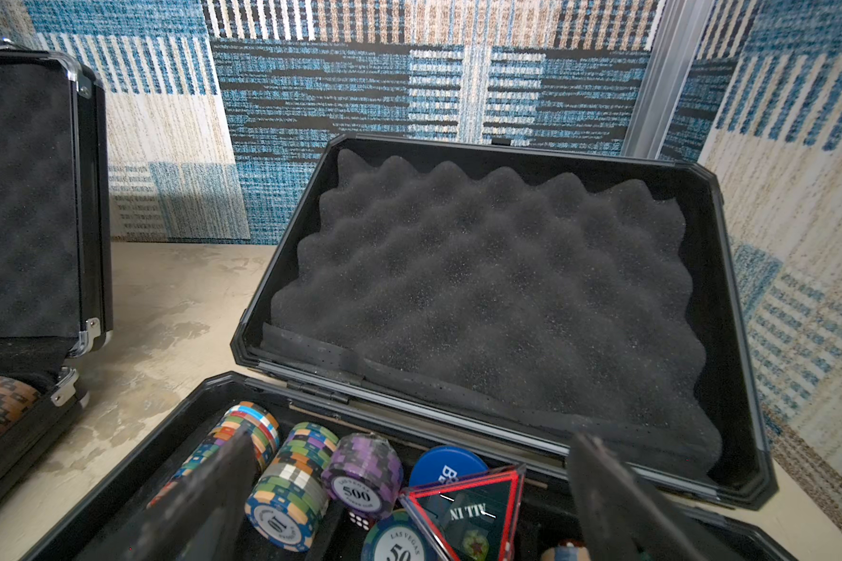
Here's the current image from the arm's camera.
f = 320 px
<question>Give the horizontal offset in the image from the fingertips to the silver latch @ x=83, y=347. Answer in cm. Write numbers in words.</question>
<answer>twenty-five centimetres left</answer>
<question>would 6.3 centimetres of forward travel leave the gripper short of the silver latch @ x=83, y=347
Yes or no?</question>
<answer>yes</answer>
